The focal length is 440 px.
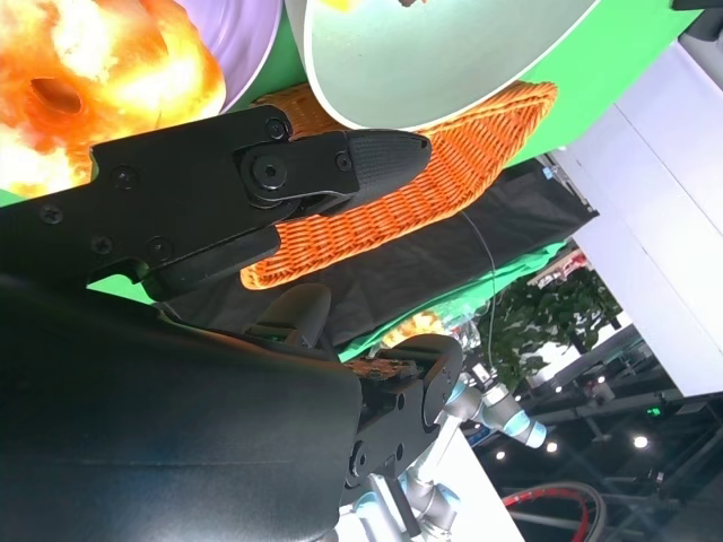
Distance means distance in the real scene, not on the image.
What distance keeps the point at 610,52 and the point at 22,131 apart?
64.6 cm

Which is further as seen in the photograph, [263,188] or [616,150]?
[616,150]

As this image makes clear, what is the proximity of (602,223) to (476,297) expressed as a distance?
1954mm

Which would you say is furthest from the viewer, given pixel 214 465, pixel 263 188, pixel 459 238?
pixel 459 238

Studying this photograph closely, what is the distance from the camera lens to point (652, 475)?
4.014m

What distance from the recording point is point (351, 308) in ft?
3.183

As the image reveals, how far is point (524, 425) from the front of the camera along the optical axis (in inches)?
46.70

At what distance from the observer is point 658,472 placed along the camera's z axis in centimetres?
399.5

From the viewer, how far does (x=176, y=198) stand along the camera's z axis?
0.241ft

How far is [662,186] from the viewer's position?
7.723 feet

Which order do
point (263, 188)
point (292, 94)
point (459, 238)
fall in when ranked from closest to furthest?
point (263, 188)
point (292, 94)
point (459, 238)

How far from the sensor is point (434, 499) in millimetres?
1533

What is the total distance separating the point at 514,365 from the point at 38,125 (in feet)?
14.174

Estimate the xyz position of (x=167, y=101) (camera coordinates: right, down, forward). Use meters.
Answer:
(-0.096, -0.081, 0.209)

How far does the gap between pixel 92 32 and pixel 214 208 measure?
141 millimetres

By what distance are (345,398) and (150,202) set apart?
4.8 cm

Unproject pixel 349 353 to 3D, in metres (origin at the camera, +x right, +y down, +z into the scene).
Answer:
(-0.041, 0.188, 0.984)

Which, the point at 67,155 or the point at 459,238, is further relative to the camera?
the point at 459,238

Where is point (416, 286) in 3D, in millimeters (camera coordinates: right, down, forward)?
(115, 38, 1041)

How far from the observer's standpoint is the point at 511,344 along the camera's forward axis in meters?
4.150

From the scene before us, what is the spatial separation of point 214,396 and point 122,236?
29 millimetres

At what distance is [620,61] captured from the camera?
24.18 inches

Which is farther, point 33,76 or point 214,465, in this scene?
point 33,76
